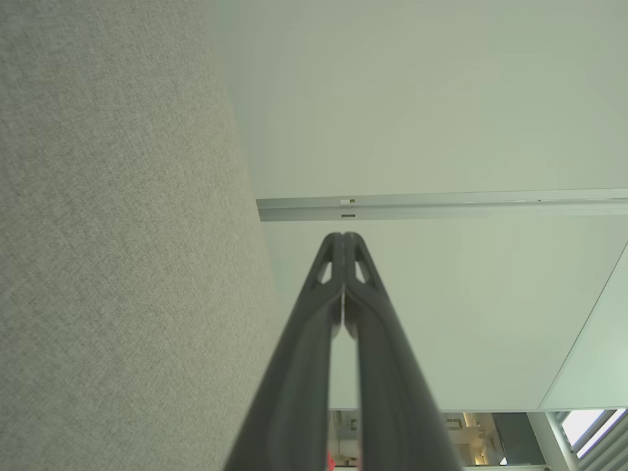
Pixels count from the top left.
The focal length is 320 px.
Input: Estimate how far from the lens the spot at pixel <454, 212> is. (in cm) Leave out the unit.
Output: 78.7
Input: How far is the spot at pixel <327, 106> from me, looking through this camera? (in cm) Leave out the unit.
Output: 66.1
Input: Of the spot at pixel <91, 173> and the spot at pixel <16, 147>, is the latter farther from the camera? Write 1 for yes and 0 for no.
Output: 0
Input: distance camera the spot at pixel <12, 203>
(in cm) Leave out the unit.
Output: 13.9
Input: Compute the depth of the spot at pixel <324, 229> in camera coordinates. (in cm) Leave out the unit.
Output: 84.4
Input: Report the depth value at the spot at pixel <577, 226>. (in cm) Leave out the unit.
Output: 77.0
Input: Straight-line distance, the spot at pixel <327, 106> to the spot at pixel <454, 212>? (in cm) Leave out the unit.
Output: 41.2
